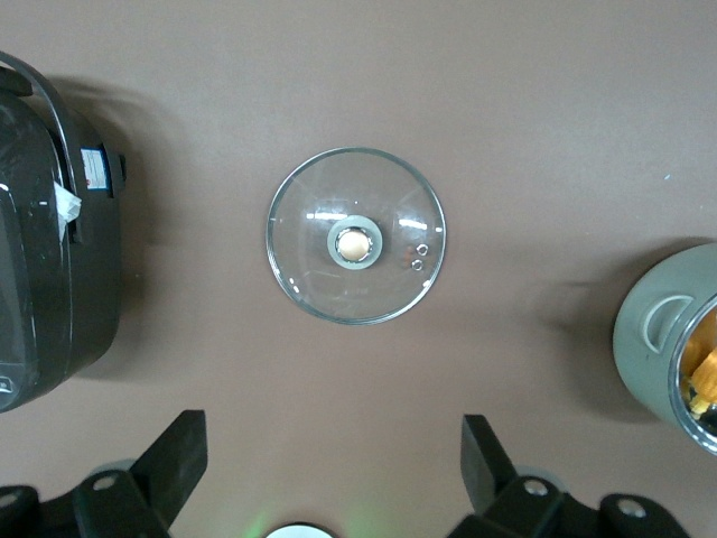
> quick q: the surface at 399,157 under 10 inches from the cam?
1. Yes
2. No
2
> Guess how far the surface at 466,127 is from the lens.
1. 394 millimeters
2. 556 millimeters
2
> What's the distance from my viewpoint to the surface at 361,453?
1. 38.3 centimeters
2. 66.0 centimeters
2
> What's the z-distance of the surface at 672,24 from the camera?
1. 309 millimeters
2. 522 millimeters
2
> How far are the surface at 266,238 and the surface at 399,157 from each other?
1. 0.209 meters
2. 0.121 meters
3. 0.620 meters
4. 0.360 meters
1
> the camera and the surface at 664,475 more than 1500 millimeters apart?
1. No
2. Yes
1
